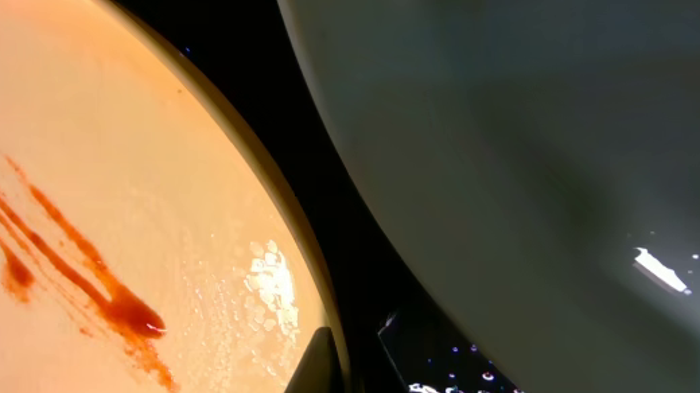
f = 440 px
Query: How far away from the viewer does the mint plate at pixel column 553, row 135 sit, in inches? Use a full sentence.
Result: The range from the camera to the mint plate at pixel column 553, row 135 is 2.7 in.
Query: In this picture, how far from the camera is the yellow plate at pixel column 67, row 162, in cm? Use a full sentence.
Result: The yellow plate at pixel column 67, row 162 lies at roughly 10.2 cm from the camera.
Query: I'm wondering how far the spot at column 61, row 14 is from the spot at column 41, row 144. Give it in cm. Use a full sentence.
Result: In the real scene, the spot at column 41, row 144 and the spot at column 61, row 14 are separated by 3.4 cm, point to point.
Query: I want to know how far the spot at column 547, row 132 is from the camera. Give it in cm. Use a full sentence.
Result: Seen from the camera, the spot at column 547, row 132 lies at a depth of 7.0 cm.
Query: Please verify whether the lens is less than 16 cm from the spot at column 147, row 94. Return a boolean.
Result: true
